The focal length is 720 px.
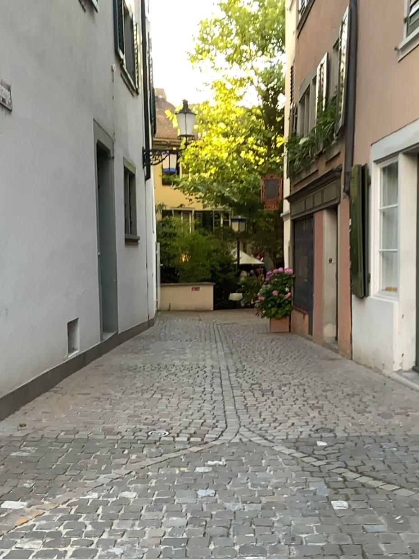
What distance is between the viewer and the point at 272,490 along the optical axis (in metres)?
3.70

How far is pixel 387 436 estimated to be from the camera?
4.75m

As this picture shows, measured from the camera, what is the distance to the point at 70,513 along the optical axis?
3370mm

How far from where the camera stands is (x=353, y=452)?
437 centimetres

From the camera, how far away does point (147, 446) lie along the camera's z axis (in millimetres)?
4625

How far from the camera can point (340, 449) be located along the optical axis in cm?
445

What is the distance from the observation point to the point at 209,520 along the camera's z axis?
3.27 metres
